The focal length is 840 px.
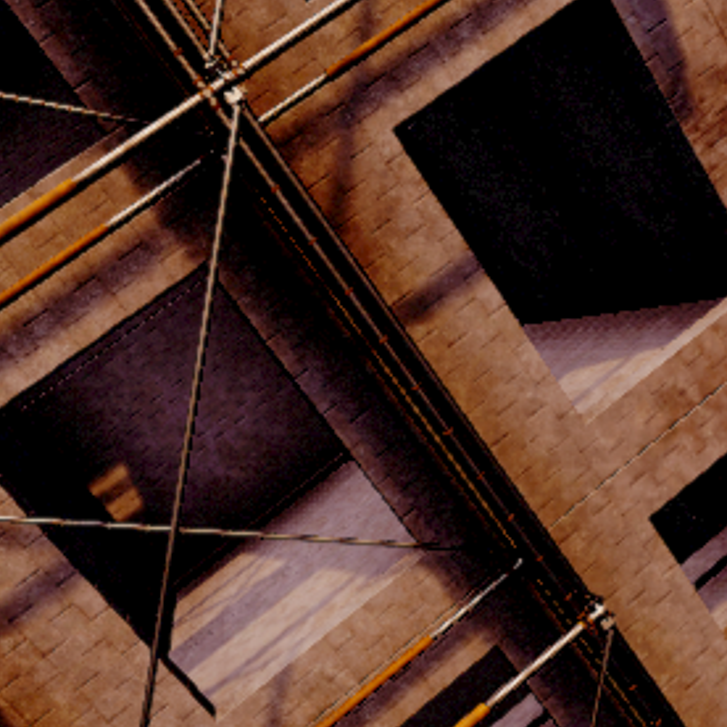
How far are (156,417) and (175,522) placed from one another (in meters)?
9.82

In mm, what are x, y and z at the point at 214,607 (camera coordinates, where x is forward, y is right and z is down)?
(11793, -2085, 3484)

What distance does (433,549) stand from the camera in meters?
6.83

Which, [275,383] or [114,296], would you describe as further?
[275,383]

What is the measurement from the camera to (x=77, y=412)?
14246 mm

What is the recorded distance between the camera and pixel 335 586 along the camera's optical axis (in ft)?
30.0

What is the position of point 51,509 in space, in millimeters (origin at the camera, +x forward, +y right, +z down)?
(11427, -4079, 2000)

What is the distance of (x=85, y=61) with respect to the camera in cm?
662

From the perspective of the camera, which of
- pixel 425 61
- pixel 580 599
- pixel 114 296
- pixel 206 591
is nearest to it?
pixel 580 599

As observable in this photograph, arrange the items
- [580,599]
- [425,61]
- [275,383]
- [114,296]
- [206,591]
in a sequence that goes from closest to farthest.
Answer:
[580,599] → [114,296] → [425,61] → [206,591] → [275,383]

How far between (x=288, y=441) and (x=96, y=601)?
8.31 meters

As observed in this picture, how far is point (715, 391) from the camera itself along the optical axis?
7498 mm

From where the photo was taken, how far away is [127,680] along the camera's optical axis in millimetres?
6581

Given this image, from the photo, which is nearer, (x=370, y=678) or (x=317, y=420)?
(x=370, y=678)

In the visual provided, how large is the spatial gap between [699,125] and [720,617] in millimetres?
6713

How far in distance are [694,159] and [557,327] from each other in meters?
6.02

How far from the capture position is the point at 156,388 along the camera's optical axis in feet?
47.4

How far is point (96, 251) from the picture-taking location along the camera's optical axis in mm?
6611

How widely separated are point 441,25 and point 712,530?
9980 mm

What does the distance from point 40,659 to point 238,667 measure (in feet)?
9.09

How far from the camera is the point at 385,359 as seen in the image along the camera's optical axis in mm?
6323

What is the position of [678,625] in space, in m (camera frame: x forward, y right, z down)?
(7.42, 2.96, 2.47)
